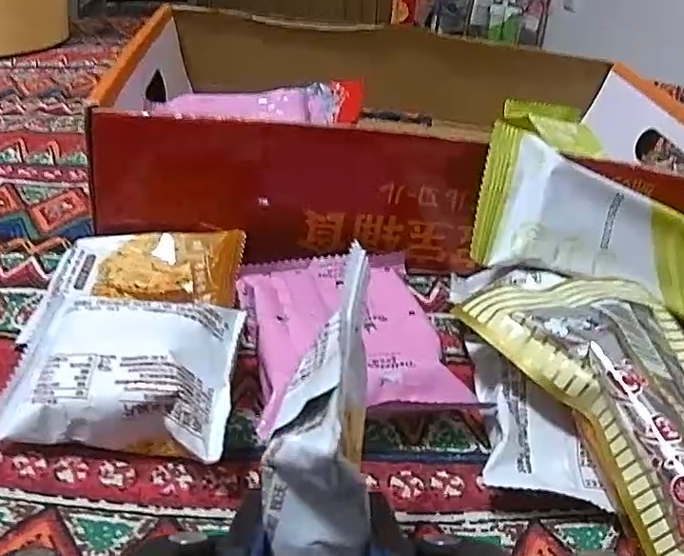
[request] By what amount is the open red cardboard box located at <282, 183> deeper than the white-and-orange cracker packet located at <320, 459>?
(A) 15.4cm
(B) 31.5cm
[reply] A
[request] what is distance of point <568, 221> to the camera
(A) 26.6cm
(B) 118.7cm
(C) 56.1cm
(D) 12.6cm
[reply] A
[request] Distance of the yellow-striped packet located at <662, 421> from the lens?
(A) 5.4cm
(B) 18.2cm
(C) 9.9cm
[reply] B
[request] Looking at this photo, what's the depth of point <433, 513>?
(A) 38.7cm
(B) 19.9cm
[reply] B
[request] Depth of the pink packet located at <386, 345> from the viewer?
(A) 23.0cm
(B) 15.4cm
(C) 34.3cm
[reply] A
